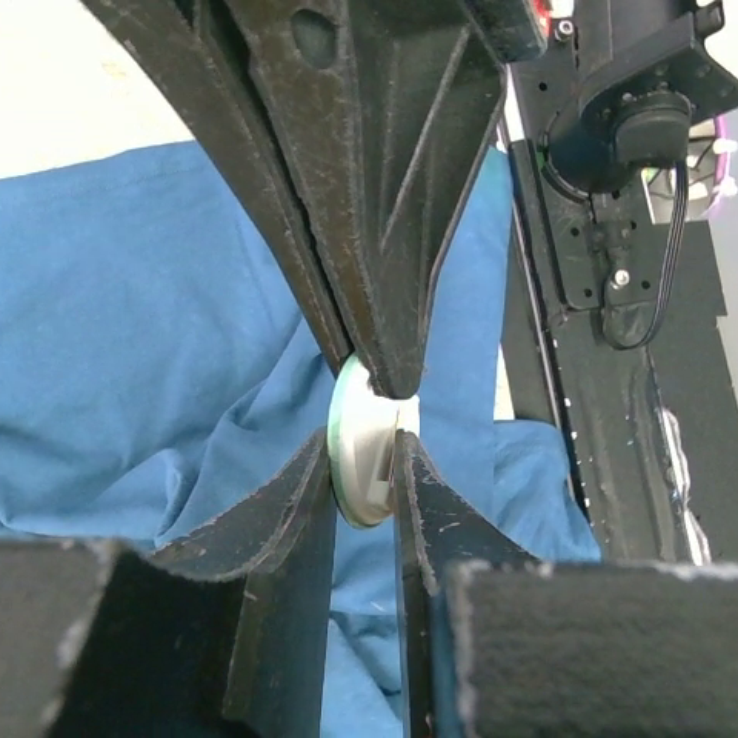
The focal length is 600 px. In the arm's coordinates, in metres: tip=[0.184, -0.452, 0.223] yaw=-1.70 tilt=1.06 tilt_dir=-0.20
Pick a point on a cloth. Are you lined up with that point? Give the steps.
Cloth: pixel (116, 372)
Spot straight below the gripper: (369, 444)
Gap right in the picture ~ -0.128 m
Gap up in the picture ~ 0.050 m
Picture right, in the arm's axes = (cos(yaw), sin(yaw)) = (cos(-1.70), sin(-1.70)) = (-0.129, -0.992)
Picture up, in the arm's axes = (-sin(yaw), cos(yaw)) = (0.992, -0.129)
Move = gap right * picture right + gap up * picture up = -0.128 * (-0.129, -0.992) + 0.050 * (0.992, -0.129) = (0.066, 0.121) m
Target = tip + move = (0.184, -0.452) + (0.066, 0.121) = (0.250, -0.331) m
Distance to move = sqrt(0.066**2 + 0.121**2) = 0.138 m
Lined up (within 0.02 m)? 0.138 >= 0.02, so no
